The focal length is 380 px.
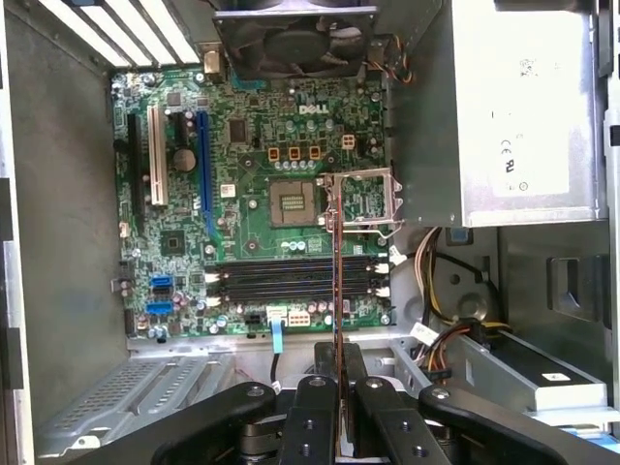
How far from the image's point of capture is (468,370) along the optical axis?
30.1 centimetres

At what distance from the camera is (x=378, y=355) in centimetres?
36.6

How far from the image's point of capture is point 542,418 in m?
0.207

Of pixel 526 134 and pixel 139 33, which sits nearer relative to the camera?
pixel 526 134

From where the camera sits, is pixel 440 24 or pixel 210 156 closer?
pixel 440 24

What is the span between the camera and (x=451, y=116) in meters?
0.216

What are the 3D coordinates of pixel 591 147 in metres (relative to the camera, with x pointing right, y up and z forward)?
(0.156, 0.050, 0.210)

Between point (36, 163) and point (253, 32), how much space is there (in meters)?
0.164

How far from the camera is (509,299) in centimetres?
34.7

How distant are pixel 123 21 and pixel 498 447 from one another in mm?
324

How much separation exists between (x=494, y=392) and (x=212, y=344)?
241 millimetres

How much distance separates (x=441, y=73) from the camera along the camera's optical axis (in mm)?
227

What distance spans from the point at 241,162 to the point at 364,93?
128mm

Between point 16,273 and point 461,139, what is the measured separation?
0.809 ft

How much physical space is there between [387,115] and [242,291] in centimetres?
21.0

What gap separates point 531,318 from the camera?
30.6cm

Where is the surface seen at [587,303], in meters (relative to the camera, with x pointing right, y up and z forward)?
(0.156, -0.038, 0.214)

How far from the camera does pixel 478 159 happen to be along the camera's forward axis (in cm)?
20.9

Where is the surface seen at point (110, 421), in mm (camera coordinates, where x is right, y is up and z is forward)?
(-124, -115, 235)

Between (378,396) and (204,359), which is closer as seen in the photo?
(378,396)

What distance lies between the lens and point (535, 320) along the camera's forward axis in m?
0.299

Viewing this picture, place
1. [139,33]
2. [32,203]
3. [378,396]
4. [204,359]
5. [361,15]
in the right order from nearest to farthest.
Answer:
[378,396] < [361,15] < [32,203] < [139,33] < [204,359]

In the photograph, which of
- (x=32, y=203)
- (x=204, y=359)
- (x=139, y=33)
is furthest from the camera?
(x=204, y=359)
